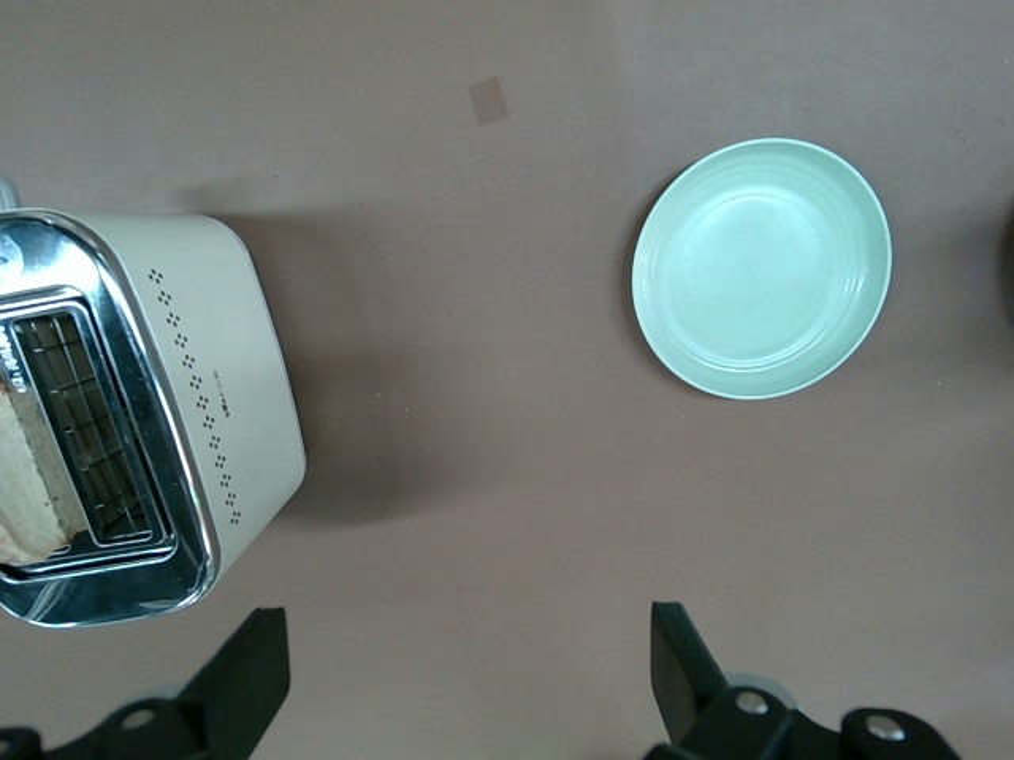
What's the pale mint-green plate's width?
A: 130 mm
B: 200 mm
B

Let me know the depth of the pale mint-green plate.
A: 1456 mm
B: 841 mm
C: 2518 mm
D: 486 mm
D

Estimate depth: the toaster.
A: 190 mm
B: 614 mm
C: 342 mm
C

